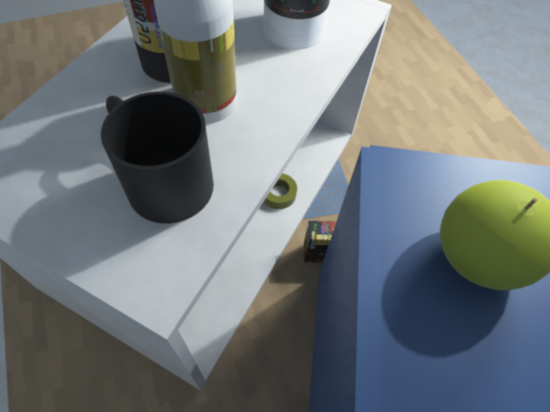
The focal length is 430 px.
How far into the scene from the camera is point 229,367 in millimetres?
555

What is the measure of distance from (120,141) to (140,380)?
1.098 feet

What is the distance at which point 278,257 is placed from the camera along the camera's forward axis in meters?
0.632

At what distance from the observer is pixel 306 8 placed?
1.520 ft

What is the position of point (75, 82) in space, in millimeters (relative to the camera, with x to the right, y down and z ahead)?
(-218, -136, 465)

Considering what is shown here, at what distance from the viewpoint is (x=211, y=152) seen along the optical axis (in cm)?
42.1

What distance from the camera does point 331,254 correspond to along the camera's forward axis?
0.507 m

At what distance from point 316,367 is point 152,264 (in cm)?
25.9

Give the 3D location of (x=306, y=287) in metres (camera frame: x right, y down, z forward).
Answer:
(0.046, 0.118, 0.618)

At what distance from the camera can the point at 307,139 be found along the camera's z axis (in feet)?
2.458

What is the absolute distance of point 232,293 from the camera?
1.954 feet

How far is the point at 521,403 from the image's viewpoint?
0.902 feet

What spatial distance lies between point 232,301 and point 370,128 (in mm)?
409

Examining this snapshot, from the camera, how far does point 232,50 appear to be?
0.391 metres

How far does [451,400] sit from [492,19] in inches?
86.05

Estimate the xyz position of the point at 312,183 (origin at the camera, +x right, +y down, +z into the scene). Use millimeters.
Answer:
(61, -37, 701)

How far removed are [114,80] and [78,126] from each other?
0.072 meters

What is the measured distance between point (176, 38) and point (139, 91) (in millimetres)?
124
